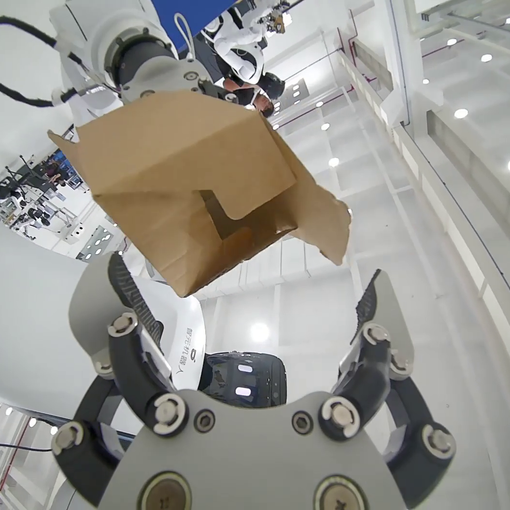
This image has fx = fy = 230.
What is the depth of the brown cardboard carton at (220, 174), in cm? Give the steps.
Actual size ≈ 8.5 cm
Edges: (137, 248), (272, 129)
Size in pixels = √((272 - 137)² + (248 - 129)²) = 180 px
Depth = focal length · actual size / size in pixels = 230 · 8.5 / 180 = 10.9 cm
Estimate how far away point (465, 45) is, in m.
4.849
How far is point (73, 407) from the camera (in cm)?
28.7
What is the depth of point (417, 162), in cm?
474.4
